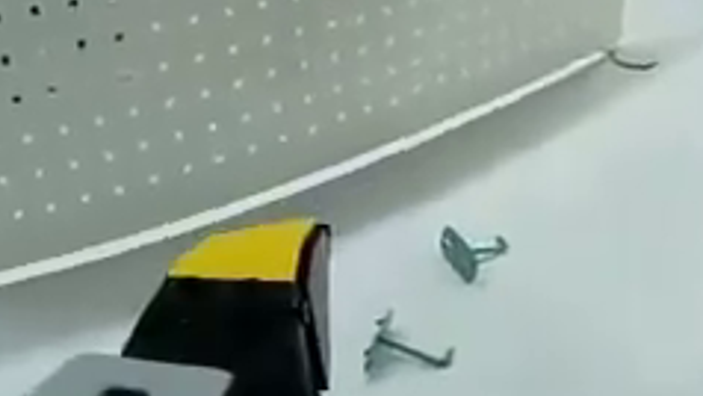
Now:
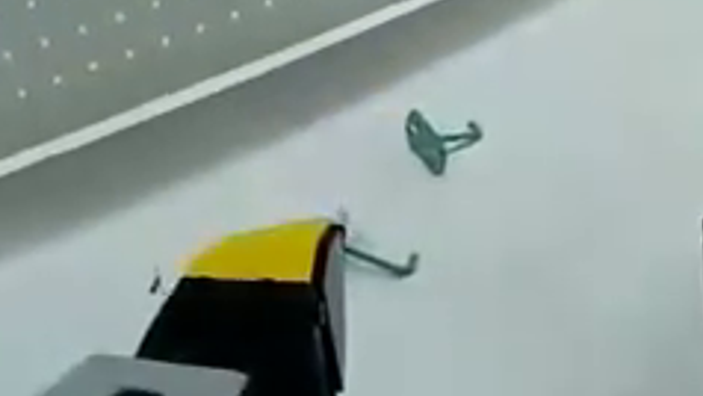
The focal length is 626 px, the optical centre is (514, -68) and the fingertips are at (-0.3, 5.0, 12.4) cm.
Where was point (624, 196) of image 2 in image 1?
[642, 294]
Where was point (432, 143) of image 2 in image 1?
[464, 255]
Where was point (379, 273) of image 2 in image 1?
[416, 362]
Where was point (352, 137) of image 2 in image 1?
[391, 249]
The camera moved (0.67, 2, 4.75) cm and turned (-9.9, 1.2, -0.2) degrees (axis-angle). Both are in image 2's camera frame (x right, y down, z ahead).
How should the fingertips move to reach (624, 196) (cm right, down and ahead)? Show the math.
Match in image 1: (642, 294)
Lens distortion: too large to triangulate
Depth ≈ 30.8 cm
Right of the camera ≈ 5.9 cm
Down from the camera ≈ 14.0 cm
From the fingertips = (right, down, depth) - fingertips = (5.9, 14.0, 30.8) - (-0.3, 5.0, 12.4) = (6.2, 9.0, 18.4) cm
If I closed now, would that point be between the fingertips? no
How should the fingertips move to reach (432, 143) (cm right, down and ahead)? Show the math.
Match in image 1: (464, 255)
Lens distortion: large, but it has little effect on this depth
Without the rotation = (464, 255) rotated by (9.9, -1.2, 0.2) degrees = (454, 128)
Disparity in x = 454 - 432 = 22 px
Pixels from centre = 454 - 514 = -60 px
Depth = (focal length * move right - pixels from centre * move ahead) / disparity = (626 * 0.67 - (-60) * 4.75) / 22 = (419.42 - (-285)) / 22 = 704.42 / 22 = 32.0 cm
Right of the camera ≈ -4.4 cm
Down from the camera ≈ 11.3 cm
From the fingertips = (right, down, depth) - fingertips = (-4.4, 11.3, 32.0) - (-0.3, 5.0, 12.4) = (-4.1, 6.3, 19.6) cm
If I closed now, would that point be between the fingertips? no
